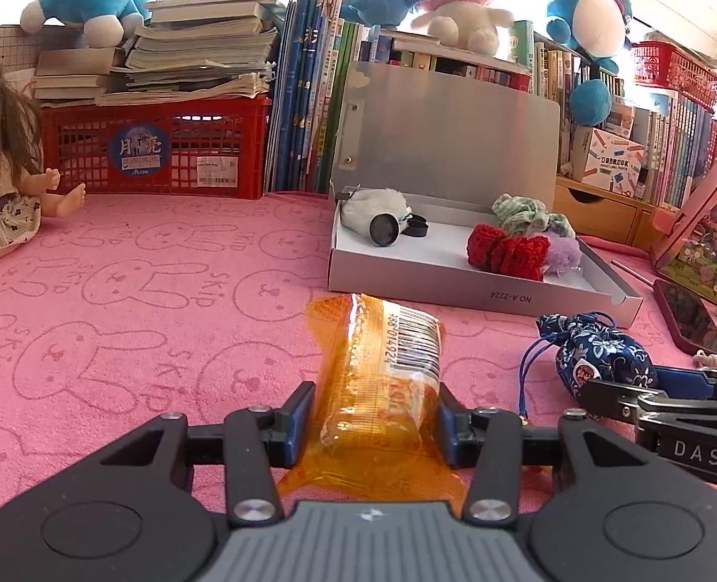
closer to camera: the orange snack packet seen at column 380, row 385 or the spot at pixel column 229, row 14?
The orange snack packet seen at column 380, row 385
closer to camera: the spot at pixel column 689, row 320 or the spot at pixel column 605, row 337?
The spot at pixel column 605, row 337
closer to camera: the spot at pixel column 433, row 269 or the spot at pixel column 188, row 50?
The spot at pixel column 433, row 269
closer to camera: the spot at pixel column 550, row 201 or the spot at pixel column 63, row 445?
The spot at pixel column 63, row 445
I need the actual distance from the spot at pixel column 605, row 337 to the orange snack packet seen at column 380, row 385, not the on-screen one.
6.7 inches
